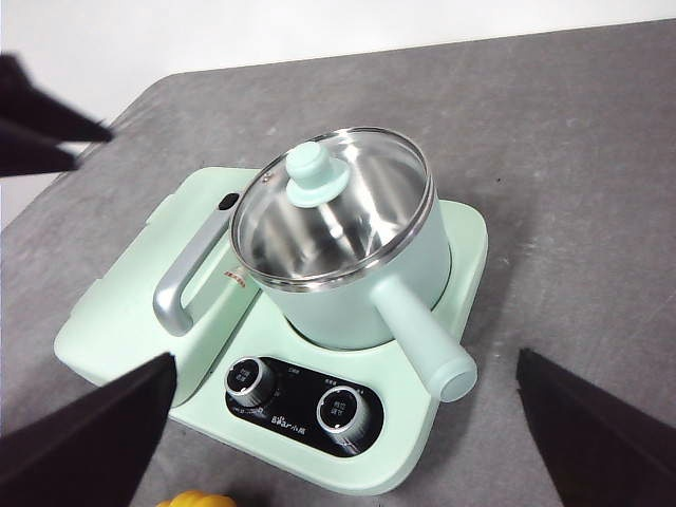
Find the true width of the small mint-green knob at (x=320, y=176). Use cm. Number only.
4.2
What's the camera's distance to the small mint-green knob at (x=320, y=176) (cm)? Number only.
32.0
